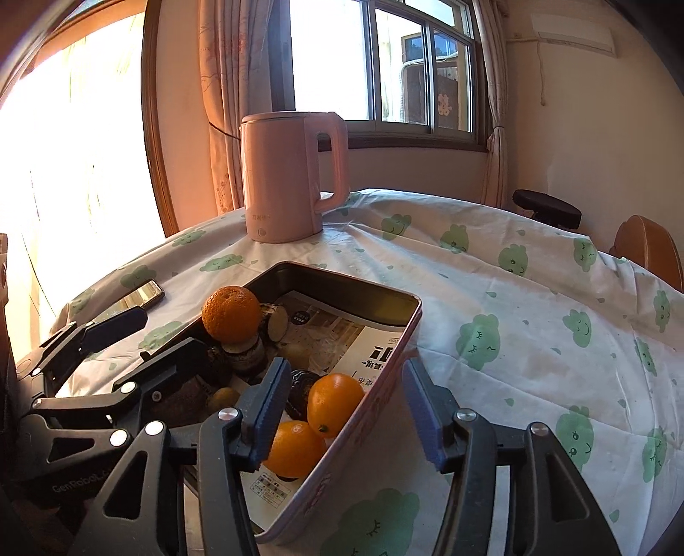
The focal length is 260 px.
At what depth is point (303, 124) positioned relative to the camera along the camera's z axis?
331mm

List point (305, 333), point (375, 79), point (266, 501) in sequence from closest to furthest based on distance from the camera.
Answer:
1. point (266, 501)
2. point (305, 333)
3. point (375, 79)

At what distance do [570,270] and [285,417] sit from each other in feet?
1.26

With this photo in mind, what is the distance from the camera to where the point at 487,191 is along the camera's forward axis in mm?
1915

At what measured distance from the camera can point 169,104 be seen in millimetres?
628

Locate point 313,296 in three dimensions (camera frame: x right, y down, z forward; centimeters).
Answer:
(-3.3, 0.2, 27.1)

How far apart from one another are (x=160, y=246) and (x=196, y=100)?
750 millimetres

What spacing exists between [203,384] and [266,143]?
33.9cm

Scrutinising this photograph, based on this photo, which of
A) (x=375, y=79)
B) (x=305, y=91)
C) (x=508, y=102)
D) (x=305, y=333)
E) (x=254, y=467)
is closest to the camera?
(x=254, y=467)

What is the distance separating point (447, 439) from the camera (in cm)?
6.6

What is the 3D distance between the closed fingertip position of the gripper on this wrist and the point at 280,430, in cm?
5.4

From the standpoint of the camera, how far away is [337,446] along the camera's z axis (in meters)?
0.11

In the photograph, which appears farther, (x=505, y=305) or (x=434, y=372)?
(x=505, y=305)

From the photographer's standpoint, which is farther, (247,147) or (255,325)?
(247,147)

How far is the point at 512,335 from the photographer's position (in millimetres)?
217

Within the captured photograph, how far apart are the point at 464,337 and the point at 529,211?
212.3cm

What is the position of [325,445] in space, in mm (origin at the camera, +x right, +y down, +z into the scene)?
(-11, 86, 132)

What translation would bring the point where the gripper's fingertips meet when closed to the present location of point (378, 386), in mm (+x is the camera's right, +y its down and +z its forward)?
(18, 16, 14)

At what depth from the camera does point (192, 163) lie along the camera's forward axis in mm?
811

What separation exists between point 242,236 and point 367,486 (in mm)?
448

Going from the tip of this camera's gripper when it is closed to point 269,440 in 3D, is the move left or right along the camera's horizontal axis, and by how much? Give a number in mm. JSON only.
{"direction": "left", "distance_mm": 27}

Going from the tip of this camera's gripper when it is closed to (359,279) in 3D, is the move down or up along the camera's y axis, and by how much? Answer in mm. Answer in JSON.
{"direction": "up", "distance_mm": 50}

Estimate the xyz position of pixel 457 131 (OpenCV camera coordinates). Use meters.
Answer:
(0.874, -1.262, 1.616)

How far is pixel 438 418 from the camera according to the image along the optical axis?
73 mm

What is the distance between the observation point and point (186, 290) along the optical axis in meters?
0.32

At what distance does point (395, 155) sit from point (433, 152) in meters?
0.36

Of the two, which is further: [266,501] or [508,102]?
[508,102]
